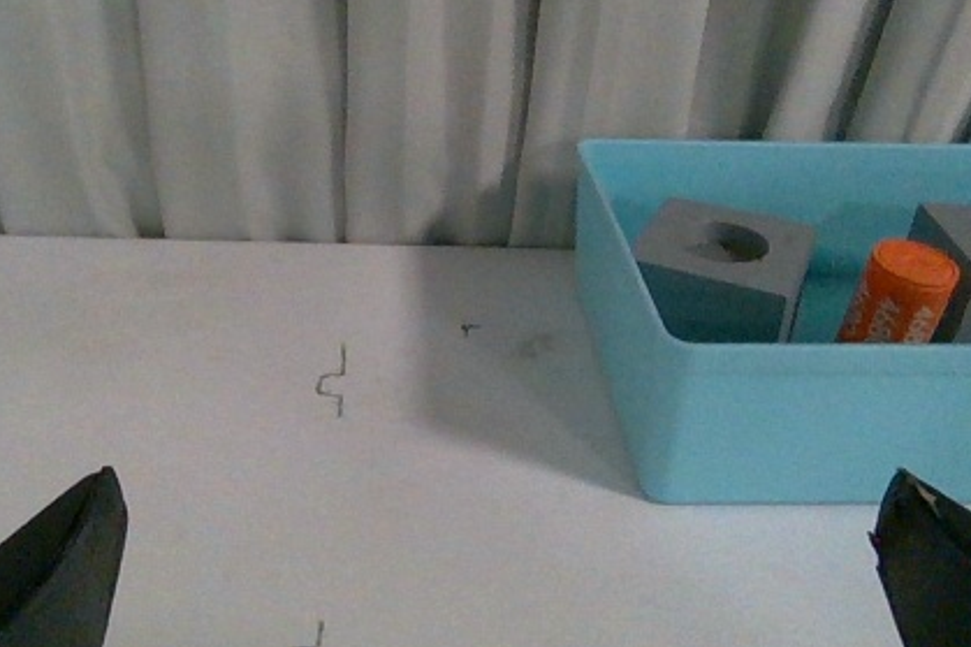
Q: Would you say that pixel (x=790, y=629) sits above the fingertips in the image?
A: no
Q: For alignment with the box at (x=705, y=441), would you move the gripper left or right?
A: right
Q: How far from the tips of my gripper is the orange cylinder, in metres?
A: 0.449 meters
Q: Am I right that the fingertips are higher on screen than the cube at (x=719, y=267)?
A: no
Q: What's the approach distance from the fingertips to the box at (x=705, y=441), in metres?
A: 0.260 meters
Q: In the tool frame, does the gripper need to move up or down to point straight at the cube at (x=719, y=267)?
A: down
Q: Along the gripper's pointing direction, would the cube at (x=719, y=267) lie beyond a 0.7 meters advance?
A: no
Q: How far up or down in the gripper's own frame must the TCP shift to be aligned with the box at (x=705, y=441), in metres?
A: down by 0.209 meters
